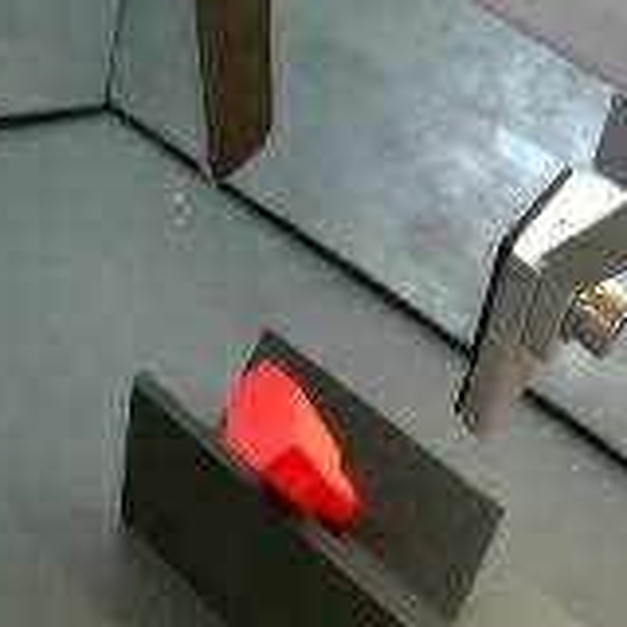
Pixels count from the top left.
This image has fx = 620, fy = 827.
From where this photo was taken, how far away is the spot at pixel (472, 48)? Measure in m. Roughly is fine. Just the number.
0.46

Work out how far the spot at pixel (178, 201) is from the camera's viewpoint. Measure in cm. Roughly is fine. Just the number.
44

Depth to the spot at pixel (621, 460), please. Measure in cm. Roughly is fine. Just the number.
35

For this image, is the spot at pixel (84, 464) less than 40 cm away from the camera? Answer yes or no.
Yes

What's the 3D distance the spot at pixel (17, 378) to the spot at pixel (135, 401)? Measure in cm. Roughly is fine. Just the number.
9

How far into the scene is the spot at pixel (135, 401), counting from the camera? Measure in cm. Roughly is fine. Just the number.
21

